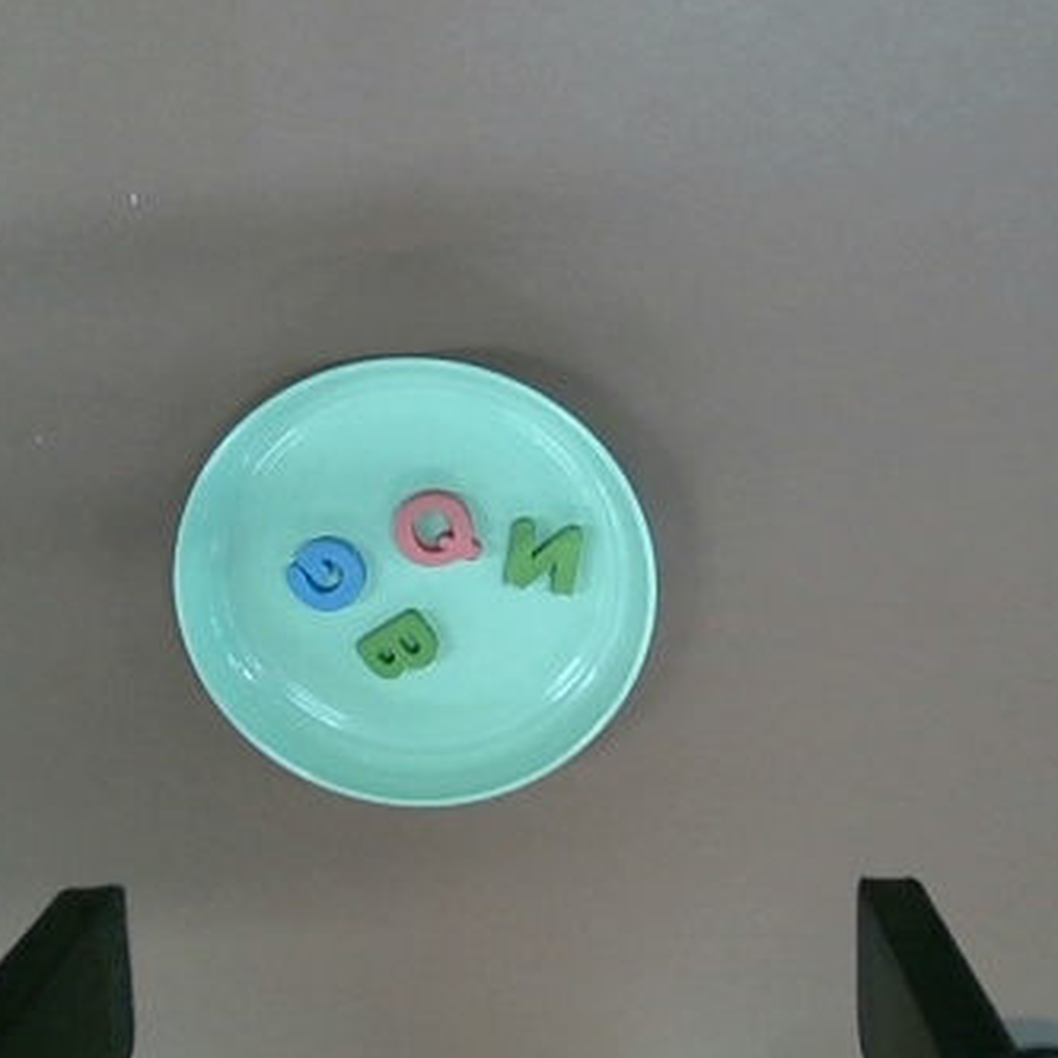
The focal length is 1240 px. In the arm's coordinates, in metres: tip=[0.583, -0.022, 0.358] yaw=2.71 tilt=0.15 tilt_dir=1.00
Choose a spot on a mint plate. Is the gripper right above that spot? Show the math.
Mint plate: pixel (282, 658)
Spot straight below the gripper: (556, 372)
Offset right in the picture ≈ -0.122 m
Offset up in the picture ≈ -0.125 m
Picture right, in the arm's axes = (cos(yaw), sin(yaw)) = (cos(2.71), sin(2.71)) = (-0.908, 0.418)
Picture up, in the arm's axes = (-sin(yaw), cos(yaw)) = (-0.418, -0.908)
Move = offset right × picture right + offset up × picture up = -0.122 × (-0.908, 0.418) + (-0.125) × (-0.418, -0.908) = (0.163, 0.063) m
Goal = tip + move = (0.583, -0.022) + (0.163, 0.063) = (0.746, 0.041) m
Distance to move = √(0.163² + 0.063²) = 0.175 m
Lined up (within 0.02 m)? 0.175 ≥ 0.02, so no
